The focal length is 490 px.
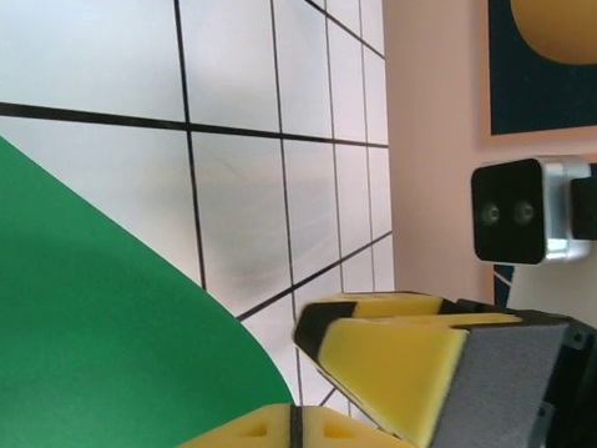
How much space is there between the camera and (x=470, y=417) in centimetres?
13.3

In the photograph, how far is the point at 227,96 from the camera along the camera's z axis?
26.2cm

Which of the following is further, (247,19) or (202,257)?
(247,19)

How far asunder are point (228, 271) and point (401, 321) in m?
0.129

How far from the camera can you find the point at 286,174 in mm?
325

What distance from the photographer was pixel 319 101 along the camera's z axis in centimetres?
38.6

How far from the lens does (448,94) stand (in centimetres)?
60.6

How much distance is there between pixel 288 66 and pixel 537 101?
14.71 inches

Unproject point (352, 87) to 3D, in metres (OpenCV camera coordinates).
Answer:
(0.049, -0.124, 0.461)

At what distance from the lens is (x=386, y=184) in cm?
57.6

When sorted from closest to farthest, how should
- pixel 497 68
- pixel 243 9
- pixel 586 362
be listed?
1. pixel 586 362
2. pixel 243 9
3. pixel 497 68

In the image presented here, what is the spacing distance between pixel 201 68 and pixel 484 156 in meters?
0.450

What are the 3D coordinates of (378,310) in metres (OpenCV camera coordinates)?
(0.030, 0.032, 0.183)

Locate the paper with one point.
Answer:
(31, 348)

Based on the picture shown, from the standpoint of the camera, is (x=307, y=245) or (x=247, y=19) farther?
(x=307, y=245)

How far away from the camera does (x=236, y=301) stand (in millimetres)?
263

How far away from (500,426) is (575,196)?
0.293ft

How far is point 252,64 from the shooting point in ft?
0.944
